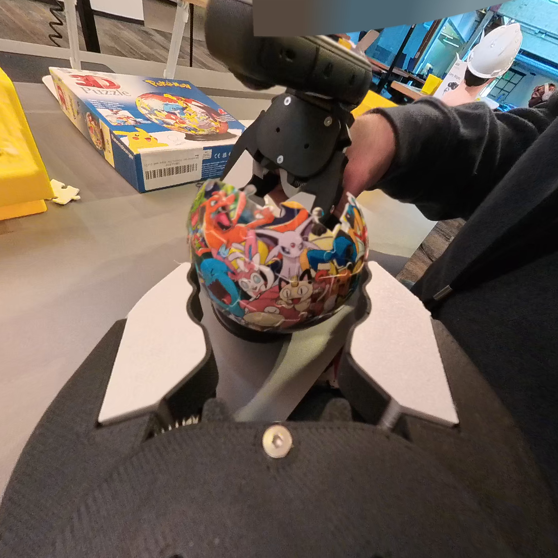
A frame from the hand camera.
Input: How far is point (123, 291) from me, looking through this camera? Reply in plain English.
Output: I'd say 0.194 meters.
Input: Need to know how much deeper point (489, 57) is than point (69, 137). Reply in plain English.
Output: Point (489, 57) is 0.929 meters farther back.
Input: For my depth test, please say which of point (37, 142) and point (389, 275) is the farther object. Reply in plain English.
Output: Probably point (37, 142).
